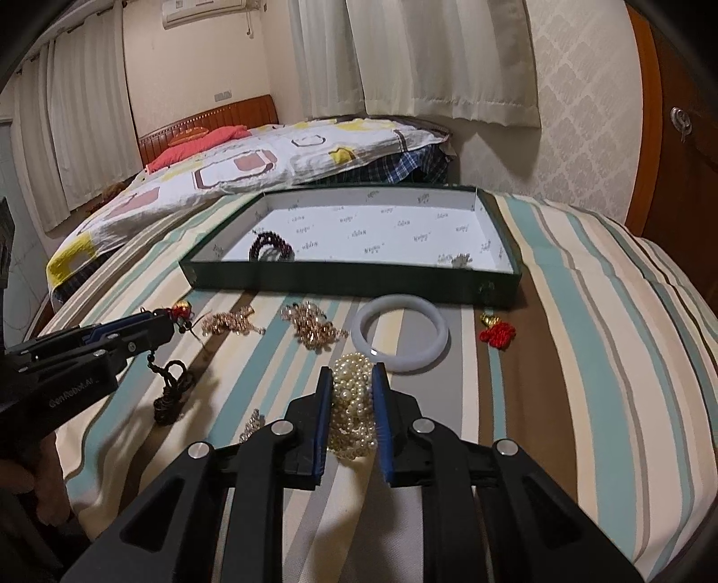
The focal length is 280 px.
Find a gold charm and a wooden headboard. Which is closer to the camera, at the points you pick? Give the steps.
Gold charm: pixel (315, 331), depth: about 20.0 cm
Wooden headboard: pixel (255, 112), depth: about 210.1 cm
Compare the depths: 20.0 < 210.1
Answer: gold charm
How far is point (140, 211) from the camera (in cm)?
54.7
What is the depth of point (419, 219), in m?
0.337
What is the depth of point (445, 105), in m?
0.751
